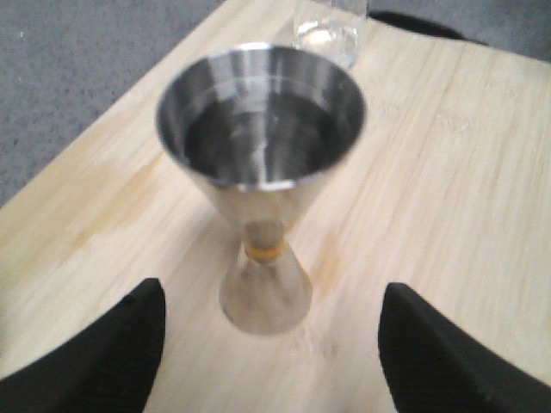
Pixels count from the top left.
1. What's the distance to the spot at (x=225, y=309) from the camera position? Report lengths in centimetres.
~18.5 cm.
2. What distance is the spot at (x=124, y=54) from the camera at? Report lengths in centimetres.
~31.4 cm.
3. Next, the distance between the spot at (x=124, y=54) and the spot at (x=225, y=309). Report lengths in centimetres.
~21.7 cm.
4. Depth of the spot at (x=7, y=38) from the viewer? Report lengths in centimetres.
~32.3 cm.
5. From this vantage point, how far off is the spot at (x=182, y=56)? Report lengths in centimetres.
~28.4 cm.
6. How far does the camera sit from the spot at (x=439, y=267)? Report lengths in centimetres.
~19.9 cm.
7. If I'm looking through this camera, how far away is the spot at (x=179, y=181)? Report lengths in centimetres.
~22.5 cm.
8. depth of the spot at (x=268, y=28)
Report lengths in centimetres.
~30.4 cm.
